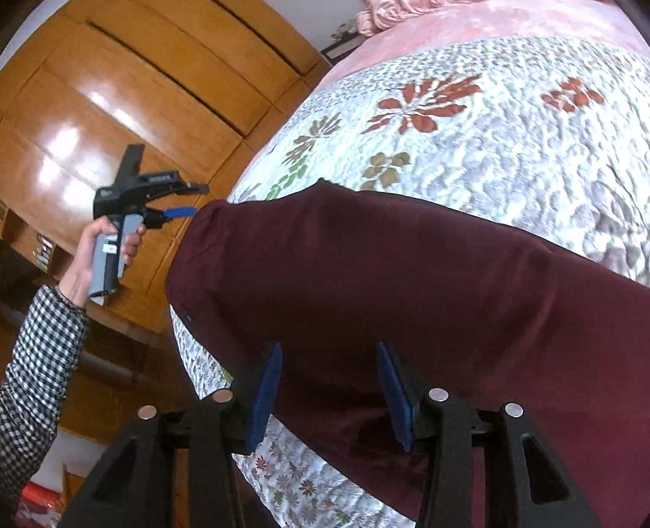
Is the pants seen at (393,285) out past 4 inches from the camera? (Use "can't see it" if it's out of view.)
Yep

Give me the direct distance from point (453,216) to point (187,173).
65 inches

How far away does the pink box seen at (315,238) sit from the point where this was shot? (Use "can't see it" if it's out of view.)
can't see it

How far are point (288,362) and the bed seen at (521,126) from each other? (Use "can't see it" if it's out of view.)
11 inches

